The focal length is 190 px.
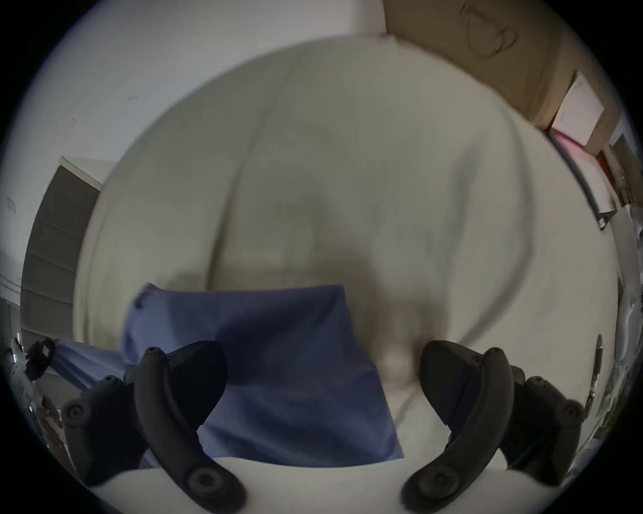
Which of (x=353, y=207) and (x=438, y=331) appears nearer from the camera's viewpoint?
(x=438, y=331)

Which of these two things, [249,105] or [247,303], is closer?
[247,303]

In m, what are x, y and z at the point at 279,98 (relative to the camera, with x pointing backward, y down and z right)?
(-0.141, -0.155, -0.041)

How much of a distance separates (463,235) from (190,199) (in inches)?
7.33

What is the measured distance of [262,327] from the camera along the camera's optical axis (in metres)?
0.08

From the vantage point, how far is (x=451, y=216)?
0.269 feet

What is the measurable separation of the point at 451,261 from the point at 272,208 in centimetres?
9.7

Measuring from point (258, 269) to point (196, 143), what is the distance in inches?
6.90

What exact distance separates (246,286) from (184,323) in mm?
46

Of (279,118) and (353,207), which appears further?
(279,118)

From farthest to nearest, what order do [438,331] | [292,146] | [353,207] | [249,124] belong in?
[249,124] > [292,146] > [353,207] > [438,331]

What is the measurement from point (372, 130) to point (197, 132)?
199 mm

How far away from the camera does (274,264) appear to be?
94mm

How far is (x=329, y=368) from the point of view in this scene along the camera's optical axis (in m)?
0.08

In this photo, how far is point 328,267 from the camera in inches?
3.46

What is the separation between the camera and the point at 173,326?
86 mm

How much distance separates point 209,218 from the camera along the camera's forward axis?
113mm

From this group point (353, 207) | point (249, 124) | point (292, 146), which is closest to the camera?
point (353, 207)

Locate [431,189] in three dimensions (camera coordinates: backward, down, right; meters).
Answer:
(-0.088, -0.037, 0.060)

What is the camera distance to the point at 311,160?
0.11 m

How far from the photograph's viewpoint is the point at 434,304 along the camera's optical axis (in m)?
0.07

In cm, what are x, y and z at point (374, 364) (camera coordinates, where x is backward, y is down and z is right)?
(-7.3, 4.7, 2.3)

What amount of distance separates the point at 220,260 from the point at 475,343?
0.14 m
